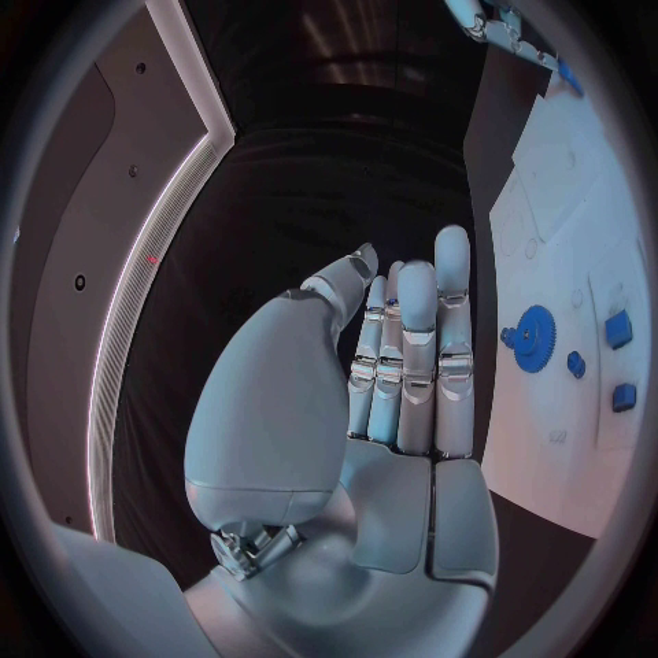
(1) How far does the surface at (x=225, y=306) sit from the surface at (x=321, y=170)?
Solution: About 76.5 cm.
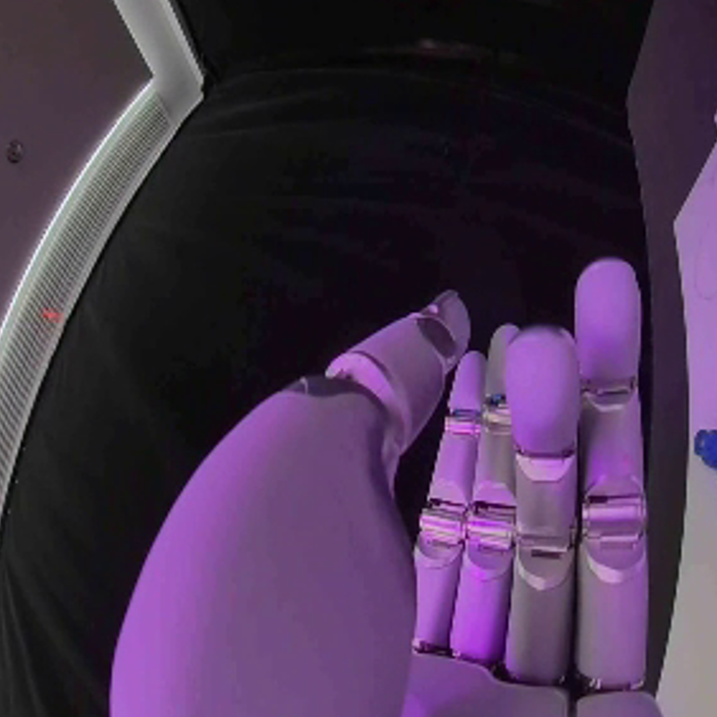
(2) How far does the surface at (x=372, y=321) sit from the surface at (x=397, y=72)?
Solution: About 94.9 cm.
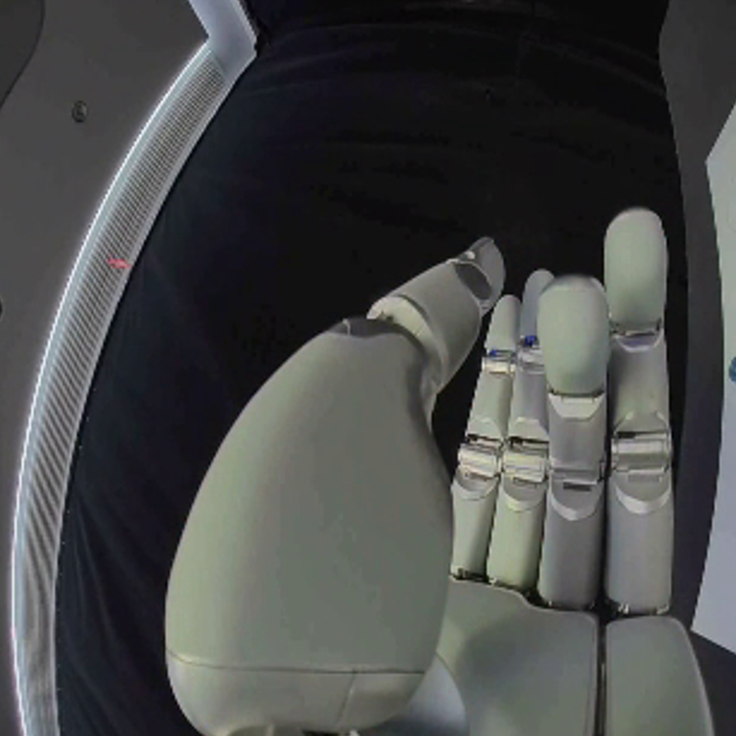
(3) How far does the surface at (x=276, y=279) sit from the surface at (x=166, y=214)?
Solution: About 91.3 cm.
